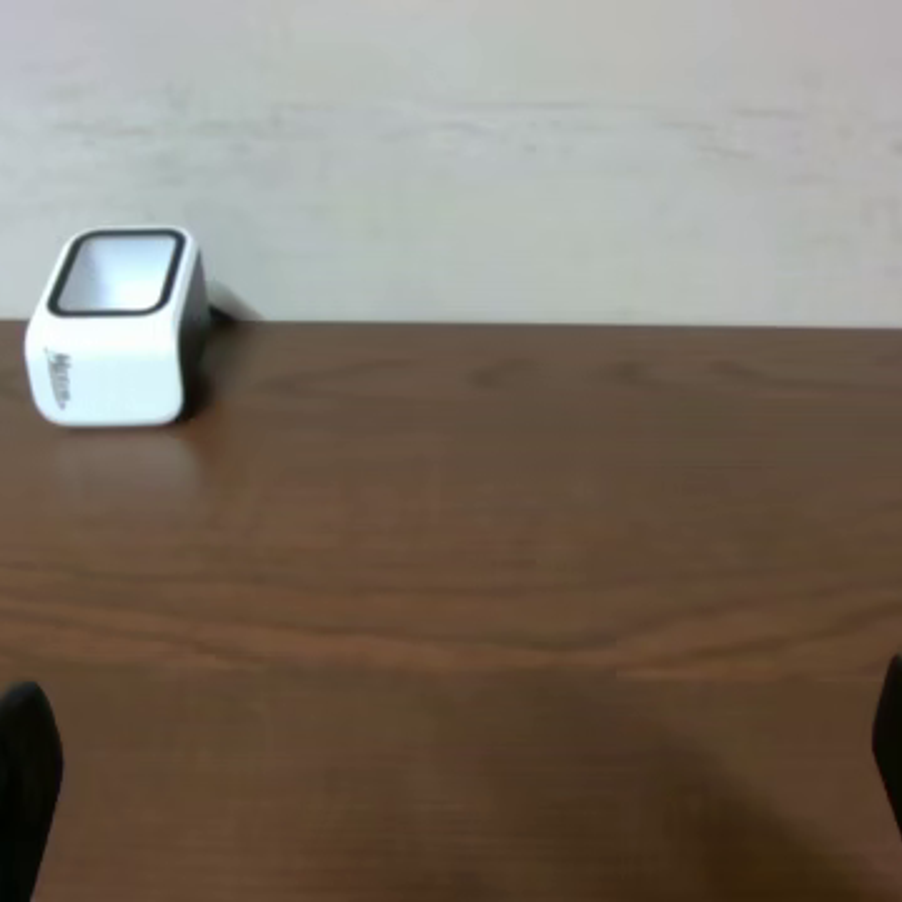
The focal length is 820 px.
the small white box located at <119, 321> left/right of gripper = left
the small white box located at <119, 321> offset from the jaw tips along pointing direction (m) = 0.372
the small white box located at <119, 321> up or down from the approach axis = down
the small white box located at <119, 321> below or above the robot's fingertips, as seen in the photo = above
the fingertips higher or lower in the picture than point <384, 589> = lower
